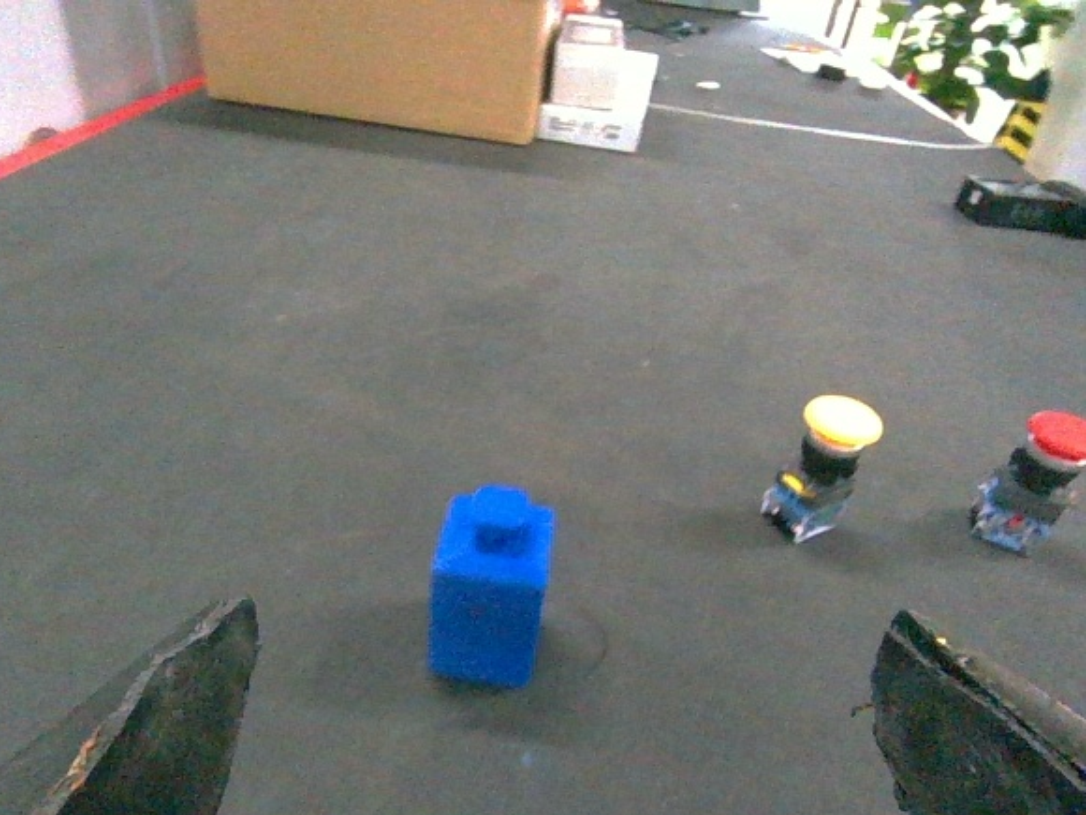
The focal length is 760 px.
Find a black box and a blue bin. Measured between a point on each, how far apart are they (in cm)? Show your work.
Black box: at (1051, 207), depth ≈ 94.6 cm
Blue bin: at (493, 553), depth ≈ 30.8 cm
Offset across the image ≈ 78.0 cm
Depth offset = 94.6 − 30.8 = 63.8 cm
Distance = √(offset across the image² + depth offset²) = √(78.0² + 63.8²) = 100.8 cm
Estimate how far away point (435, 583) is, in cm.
30.7
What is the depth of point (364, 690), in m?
0.34
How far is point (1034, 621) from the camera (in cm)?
40.7
